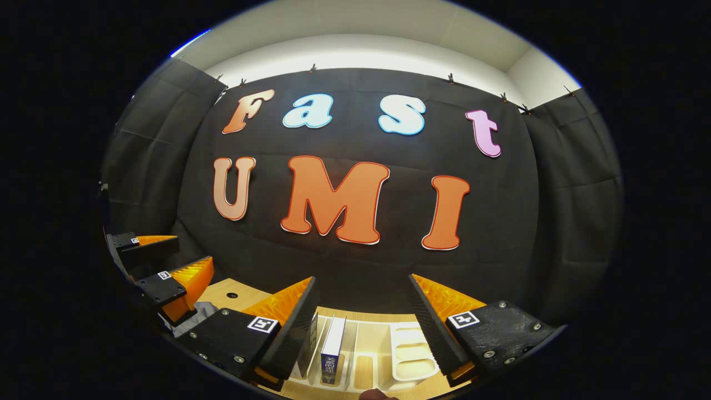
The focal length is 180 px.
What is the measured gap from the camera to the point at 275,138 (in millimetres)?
639

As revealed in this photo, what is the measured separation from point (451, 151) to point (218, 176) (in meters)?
1.02

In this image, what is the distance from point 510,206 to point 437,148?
1.471 ft

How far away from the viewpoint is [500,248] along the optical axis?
574 mm

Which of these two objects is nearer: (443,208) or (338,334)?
(338,334)

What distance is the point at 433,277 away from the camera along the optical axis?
1.961ft

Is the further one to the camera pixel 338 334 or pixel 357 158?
pixel 357 158

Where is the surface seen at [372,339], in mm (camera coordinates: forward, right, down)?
(348, 42, 411)

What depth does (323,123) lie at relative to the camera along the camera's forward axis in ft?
2.05

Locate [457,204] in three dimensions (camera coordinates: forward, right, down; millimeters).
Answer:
(583, 371, 1)

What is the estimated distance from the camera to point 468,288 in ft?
1.93

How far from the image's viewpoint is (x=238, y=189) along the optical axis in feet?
2.08

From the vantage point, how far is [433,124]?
0.59 metres

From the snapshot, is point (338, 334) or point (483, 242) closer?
point (338, 334)

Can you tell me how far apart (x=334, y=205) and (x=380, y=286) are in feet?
1.29

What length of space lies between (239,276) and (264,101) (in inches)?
38.49

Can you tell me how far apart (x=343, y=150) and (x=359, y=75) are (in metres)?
0.46

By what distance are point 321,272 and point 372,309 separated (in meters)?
0.28

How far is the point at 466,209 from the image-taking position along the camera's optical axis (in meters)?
0.58

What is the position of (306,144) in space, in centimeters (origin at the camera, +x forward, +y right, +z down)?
(62.6, -19.2, -26.1)

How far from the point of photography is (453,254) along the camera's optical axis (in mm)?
590
